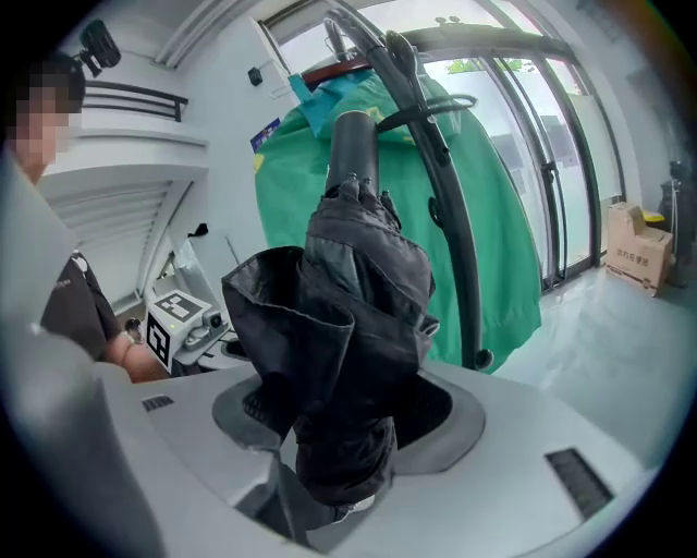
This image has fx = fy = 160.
Prompt: Camera distance of the surface at (417, 172)? Measure in centimetres. A rough figure will do. Don't use digits.
Response: Twenty-two centimetres

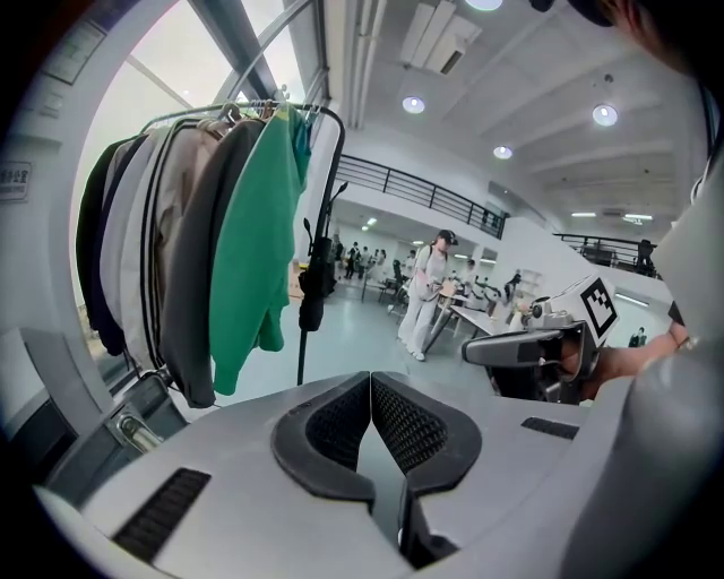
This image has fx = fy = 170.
Prompt: Camera distance of the surface at (265, 268)? Measure in centimetres. A rough figure will do. Don't use digits.
Response: Twenty-six centimetres

